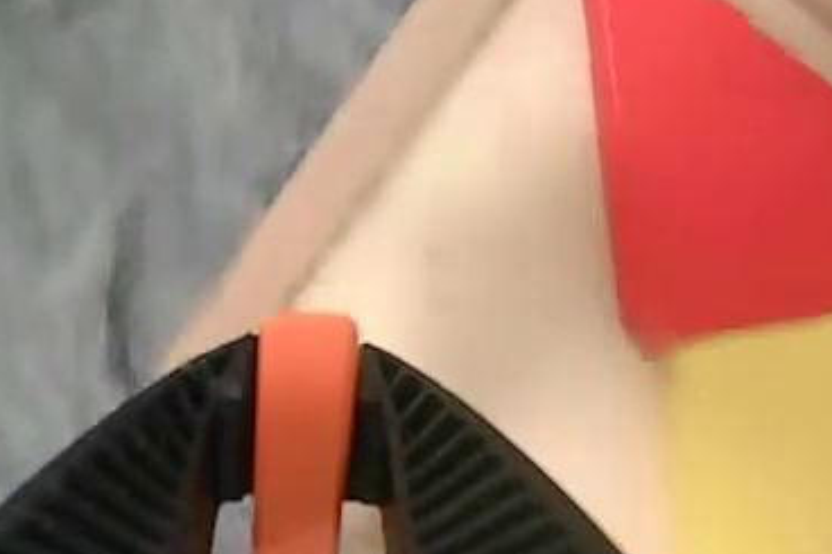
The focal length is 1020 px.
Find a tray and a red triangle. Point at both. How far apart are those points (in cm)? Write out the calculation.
Tray: pixel (390, 82), depth ≈ 15.7 cm
Red triangle: pixel (758, 166), depth ≈ 15.7 cm
Difference in the image plane ≈ 5.8 cm
Depth difference = 15.7 − 15.7 = 0.0 cm
Distance = √(difference in the image plane² + depth difference²) = √(5.8² + 0.0²) = 5.8 cm
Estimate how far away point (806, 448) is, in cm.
16.6
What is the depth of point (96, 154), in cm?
16.5
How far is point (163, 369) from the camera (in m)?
0.17
